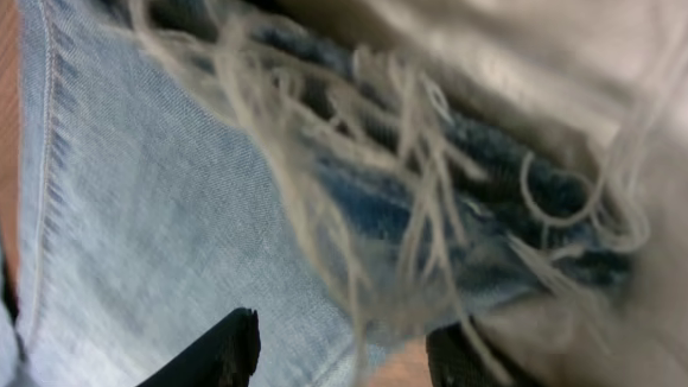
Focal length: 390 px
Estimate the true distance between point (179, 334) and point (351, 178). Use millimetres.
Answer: Just about 135 mm.
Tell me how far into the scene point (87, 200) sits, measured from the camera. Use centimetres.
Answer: Maybe 15.4 cm.
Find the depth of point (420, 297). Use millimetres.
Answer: Estimated at 95 mm.
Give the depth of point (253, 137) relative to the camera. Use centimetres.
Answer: Maybe 9.7 cm.
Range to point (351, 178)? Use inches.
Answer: It's roughly 3.5 in from the lens.
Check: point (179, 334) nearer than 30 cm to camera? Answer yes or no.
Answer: yes
